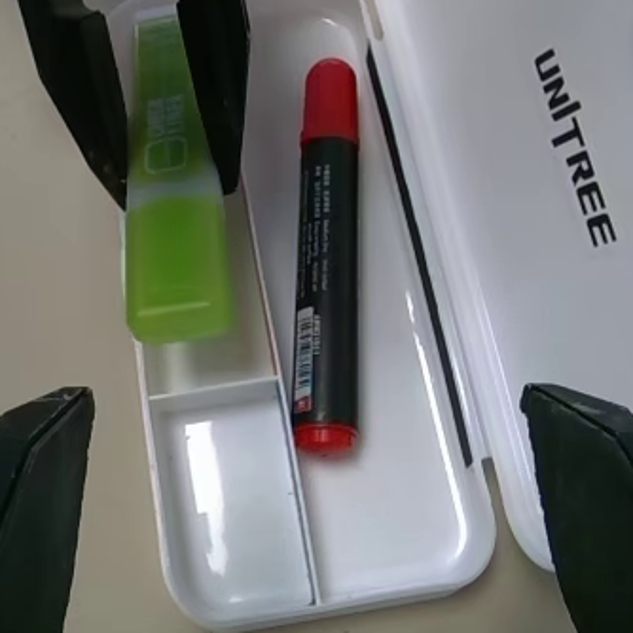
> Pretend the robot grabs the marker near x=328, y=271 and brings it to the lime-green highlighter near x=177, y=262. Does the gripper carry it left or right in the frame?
left
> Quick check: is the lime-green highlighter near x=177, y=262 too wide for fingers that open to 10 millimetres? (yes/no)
yes
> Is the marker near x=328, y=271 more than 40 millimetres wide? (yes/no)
no
